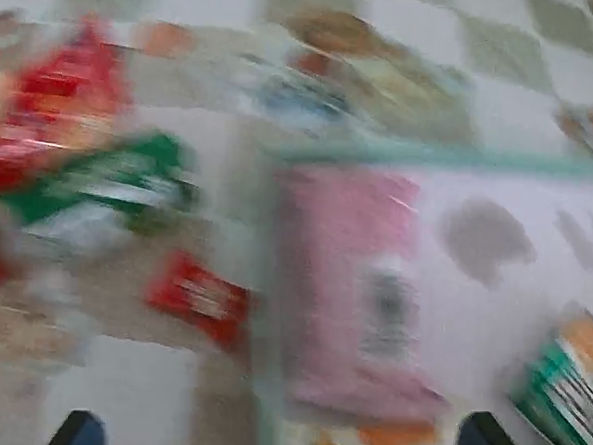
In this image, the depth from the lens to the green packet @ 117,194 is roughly 19 centimetres.
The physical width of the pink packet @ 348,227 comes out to 5 centimetres.
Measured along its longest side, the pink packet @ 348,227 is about 10 centimetres.
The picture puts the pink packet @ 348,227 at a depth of 19 centimetres.
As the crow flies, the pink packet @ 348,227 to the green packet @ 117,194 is 9 centimetres.
